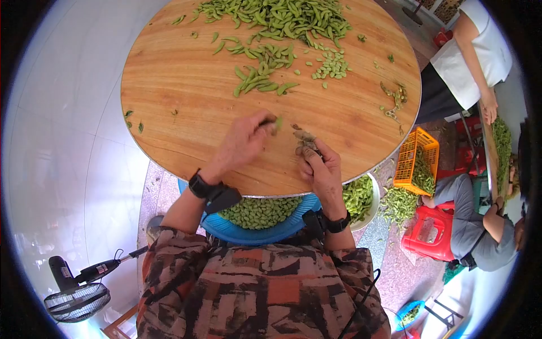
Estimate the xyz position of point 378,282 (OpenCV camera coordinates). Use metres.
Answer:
(0.937, 1.024, 0.972)

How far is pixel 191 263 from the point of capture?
280 mm

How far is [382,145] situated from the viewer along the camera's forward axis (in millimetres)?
356

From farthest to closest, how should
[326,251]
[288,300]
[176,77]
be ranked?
[176,77]
[326,251]
[288,300]

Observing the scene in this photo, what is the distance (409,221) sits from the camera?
1.017 metres

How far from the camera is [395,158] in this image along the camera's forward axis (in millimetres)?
1073

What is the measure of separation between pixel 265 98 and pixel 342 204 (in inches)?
11.14

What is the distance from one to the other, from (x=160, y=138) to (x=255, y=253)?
1.175 ft

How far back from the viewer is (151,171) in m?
1.151

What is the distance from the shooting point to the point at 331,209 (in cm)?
31.2

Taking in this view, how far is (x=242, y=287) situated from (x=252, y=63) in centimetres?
48.2

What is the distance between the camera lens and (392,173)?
107.5cm

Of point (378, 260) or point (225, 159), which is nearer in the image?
point (225, 159)

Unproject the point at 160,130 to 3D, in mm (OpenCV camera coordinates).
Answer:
(-281, -84, 382)

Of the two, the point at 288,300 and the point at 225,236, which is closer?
the point at 288,300

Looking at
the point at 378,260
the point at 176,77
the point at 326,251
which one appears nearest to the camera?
the point at 326,251

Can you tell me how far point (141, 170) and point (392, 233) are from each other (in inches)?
77.99

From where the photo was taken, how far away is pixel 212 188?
282mm

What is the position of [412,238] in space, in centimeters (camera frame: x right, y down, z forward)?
(115.8, 61.0, 92.0)

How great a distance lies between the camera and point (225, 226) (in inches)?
16.86

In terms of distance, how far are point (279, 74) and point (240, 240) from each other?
406mm

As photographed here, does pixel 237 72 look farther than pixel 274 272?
Yes

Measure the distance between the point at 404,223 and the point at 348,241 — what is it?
1193 mm
